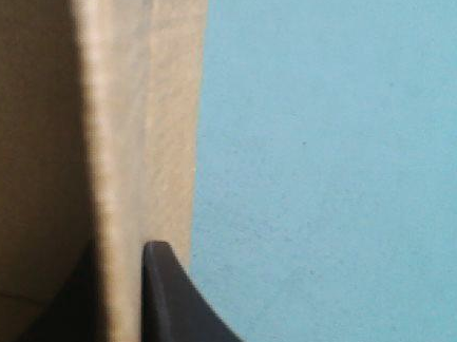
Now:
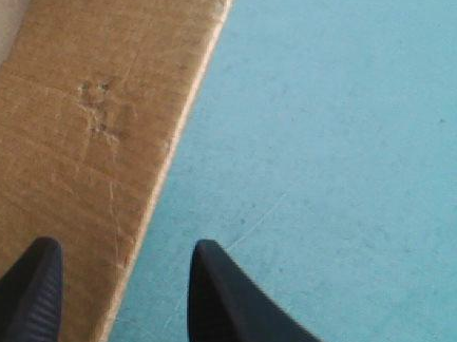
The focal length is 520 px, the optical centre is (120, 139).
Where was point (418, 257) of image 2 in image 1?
[306, 248]
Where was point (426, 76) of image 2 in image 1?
[301, 119]
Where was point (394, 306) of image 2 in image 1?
[292, 286]
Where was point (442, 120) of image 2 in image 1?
[314, 149]
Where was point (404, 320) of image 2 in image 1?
[301, 297]
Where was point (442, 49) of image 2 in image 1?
[310, 100]
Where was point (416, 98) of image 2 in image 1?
[294, 134]
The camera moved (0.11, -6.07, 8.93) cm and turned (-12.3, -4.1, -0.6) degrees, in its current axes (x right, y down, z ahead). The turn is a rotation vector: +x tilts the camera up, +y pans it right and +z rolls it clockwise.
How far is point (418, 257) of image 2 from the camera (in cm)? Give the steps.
In image 1: (306, 248)
Lens distortion: small
Corrected for the turn = (306, 248) rotated by (12.3, 4.1, 0.6) degrees = (344, 138)
Disparity in y = 138 - 257 = -119 px
Pixels from centre = 138 - 139 = -1 px
Depth = (focal length * move down - pixels from centre * move ahead) / disparity = (520 * (-6.07) - (-1) * 8.93) / (-119) = (-3156.4 - (-8.93)) / (-119) = -3147.47 / (-119) = 26.4 cm
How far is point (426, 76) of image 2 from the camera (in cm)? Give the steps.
In image 1: (301, 119)
Lens distortion: small
Corrected for the turn = (301, 119) rotated by (12.3, 4.1, 0.6) degrees = (351, 4)
Disparity in x = 351 - 426 = -75 px
Pixels from centre = 351 - 120 = 231 px
Depth = (focal length * move right - pixels from centre * move ahead) / disparity = (520 * 0.11 - 231 * 8.93) / (-75) = (57.2 - 2062.83) / (-75) = -2005.63 / (-75) = 26.7 cm
